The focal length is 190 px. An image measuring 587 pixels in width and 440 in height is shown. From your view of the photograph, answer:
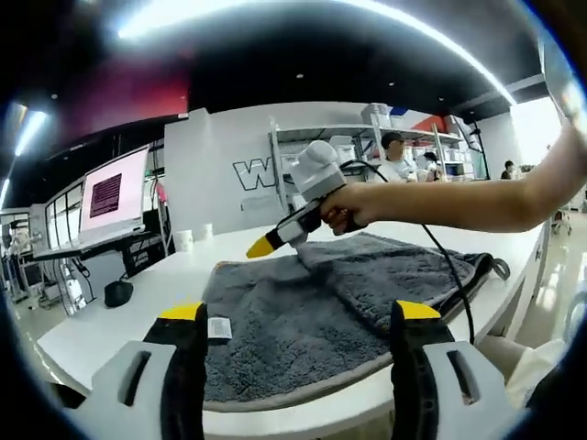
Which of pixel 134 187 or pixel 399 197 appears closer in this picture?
pixel 399 197

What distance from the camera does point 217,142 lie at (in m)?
2.291

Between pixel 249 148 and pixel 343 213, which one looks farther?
pixel 249 148

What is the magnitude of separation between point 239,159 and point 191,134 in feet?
2.824

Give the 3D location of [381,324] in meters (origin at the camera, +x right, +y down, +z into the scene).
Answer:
(0.070, 0.088, 0.134)

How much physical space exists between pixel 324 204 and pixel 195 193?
242.3 cm

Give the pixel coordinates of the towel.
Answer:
(302, 321)

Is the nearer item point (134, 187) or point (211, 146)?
point (134, 187)

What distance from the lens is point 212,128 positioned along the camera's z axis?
227.9cm

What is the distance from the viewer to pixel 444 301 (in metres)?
0.139

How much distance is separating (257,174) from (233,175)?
30.9 cm

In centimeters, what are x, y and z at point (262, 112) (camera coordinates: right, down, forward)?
(-47.7, -149.4, 238.1)

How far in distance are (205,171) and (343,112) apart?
212.7 cm

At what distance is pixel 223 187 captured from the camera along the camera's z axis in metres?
2.342

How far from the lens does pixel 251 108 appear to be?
2.354 meters

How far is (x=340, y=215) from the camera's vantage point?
295 mm

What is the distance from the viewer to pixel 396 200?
23.0 centimetres

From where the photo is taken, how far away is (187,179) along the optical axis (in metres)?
2.235
